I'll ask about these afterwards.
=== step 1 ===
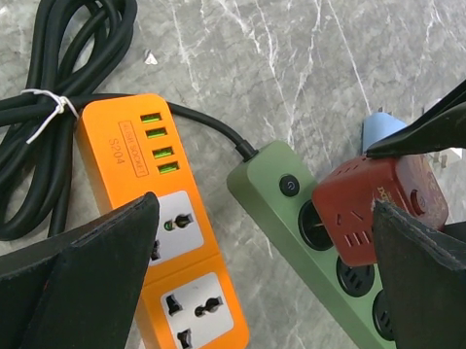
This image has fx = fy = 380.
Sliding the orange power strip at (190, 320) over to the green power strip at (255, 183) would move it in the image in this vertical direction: up.
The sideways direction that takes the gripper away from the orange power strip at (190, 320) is right.
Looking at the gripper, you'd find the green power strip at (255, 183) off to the left in this shot.
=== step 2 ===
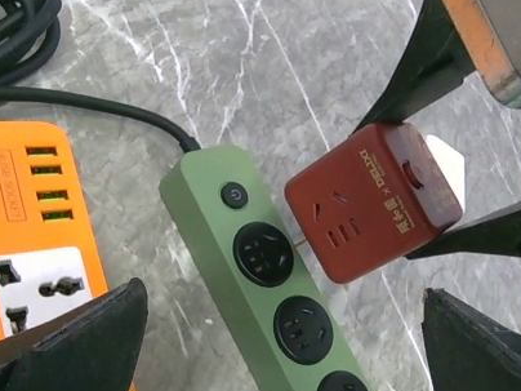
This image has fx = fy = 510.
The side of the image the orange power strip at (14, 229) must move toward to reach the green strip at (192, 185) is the right.
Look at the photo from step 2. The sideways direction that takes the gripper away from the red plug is left.
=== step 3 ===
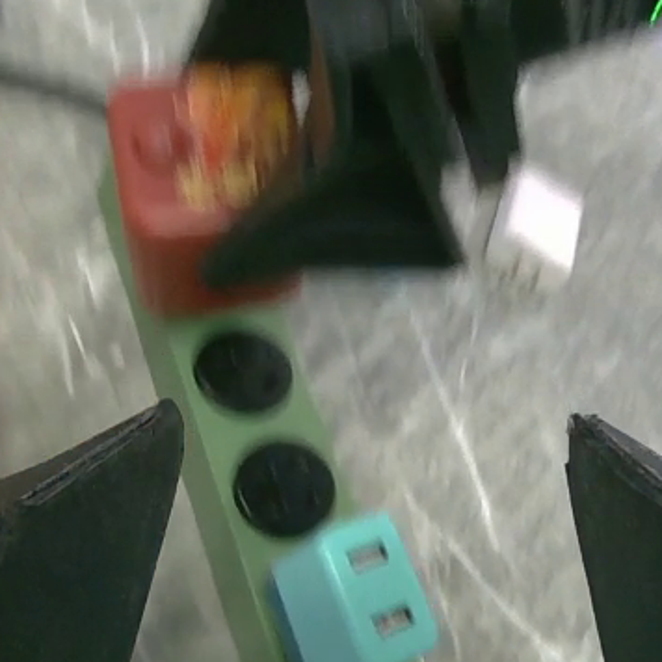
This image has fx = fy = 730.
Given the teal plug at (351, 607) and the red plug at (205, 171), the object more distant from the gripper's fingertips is the red plug.
